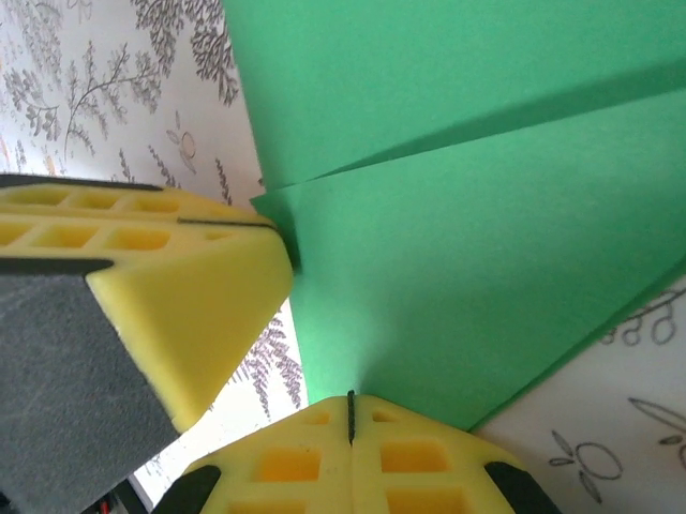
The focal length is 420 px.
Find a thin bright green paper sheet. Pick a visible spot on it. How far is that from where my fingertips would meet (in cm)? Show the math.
Where the fingertips would meet: at (351, 416), depth ≈ 9.3 cm
Thin bright green paper sheet: at (465, 265), depth ≈ 6.6 cm
Ahead = object depth - fingertip depth = 6.6 - 9.3 = -2.7 cm
Right of the fingertips ≈ 1.8 cm
Down from the fingertips ≈ -3.4 cm
Total distance = √(ahead² + right² + down²) = √((-2.7)² + 1.8² + (-3.4)²) = 4.7 cm
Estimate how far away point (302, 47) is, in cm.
8.0
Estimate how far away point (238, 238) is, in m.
0.083
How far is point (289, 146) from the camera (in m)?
0.090
